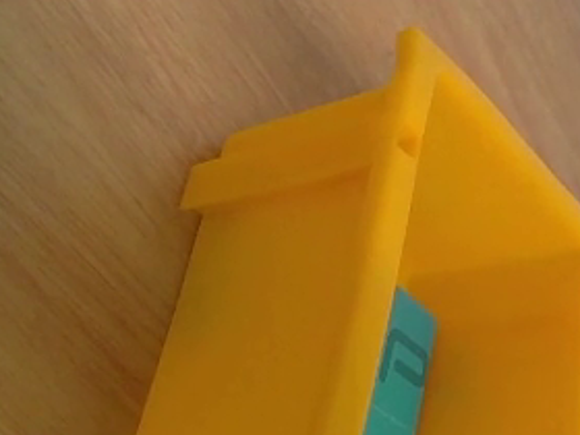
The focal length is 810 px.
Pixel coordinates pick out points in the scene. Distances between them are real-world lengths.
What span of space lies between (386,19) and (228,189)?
14.2 cm

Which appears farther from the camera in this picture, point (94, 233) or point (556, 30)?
point (556, 30)

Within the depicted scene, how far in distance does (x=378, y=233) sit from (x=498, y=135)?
0.066 metres

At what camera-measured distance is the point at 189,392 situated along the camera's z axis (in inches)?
7.86

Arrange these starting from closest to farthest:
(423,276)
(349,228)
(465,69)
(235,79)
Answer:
(349,228)
(235,79)
(423,276)
(465,69)

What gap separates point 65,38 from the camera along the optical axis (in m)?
0.217

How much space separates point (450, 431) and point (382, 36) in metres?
0.158

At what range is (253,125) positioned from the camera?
26.4 cm

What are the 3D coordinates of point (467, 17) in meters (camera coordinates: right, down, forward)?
(0.085, -0.096, 0.385)

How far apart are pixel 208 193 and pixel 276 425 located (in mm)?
80

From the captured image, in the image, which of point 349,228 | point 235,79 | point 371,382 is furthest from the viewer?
point 235,79

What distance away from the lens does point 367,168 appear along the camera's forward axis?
0.186 meters

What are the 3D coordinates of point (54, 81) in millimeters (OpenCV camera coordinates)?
(-59, -34, 213)

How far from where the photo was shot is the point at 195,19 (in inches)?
9.96

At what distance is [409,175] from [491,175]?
0.192 ft

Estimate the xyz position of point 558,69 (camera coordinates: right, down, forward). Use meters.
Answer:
(0.154, -0.085, 0.454)

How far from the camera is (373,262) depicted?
0.556ft

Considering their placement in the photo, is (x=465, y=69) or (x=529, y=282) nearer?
(x=529, y=282)

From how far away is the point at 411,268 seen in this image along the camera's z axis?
0.284 metres

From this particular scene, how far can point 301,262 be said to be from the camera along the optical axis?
0.191 metres

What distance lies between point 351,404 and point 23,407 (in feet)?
0.266

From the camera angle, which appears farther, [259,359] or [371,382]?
[259,359]

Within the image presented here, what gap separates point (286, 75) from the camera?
0.280m
